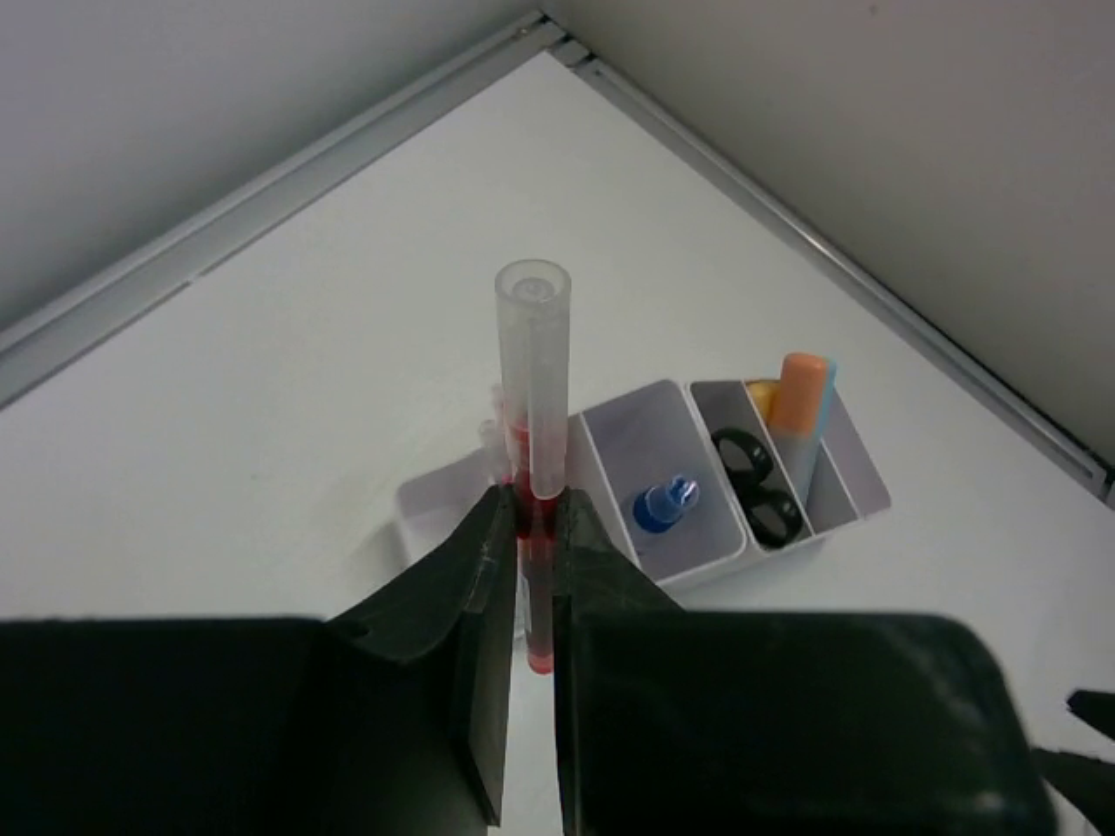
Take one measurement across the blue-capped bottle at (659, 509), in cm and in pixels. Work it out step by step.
Actual size ≈ 2.3 cm
Opposite edges: (641, 491), (673, 523)
Apparent size = sqrt((673 - 641)^2 + (523 - 491)^2) = 45 px
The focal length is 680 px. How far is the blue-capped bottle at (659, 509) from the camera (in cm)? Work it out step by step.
Distance = focal length * actual size / apparent size = 680 * 2.3 / 45 = 34.8 cm
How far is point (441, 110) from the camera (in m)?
0.552
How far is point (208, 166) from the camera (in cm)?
46.7
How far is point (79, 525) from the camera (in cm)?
37.0
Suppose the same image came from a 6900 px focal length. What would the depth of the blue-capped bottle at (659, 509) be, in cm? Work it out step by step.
Distance = focal length * actual size / apparent size = 6900 * 2.3 / 45 = 352.7 cm
